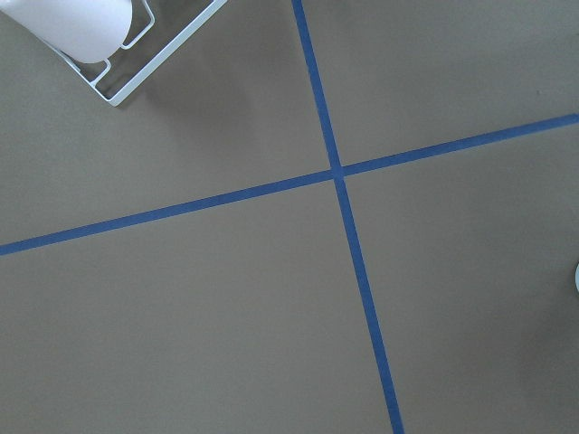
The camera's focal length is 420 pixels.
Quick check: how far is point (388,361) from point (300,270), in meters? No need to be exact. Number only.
0.12

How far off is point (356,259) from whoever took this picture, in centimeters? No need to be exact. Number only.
40

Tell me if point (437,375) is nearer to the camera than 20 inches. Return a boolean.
true

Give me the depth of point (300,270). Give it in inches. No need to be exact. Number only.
16

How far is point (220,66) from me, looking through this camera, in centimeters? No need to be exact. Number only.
43

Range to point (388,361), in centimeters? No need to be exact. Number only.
39

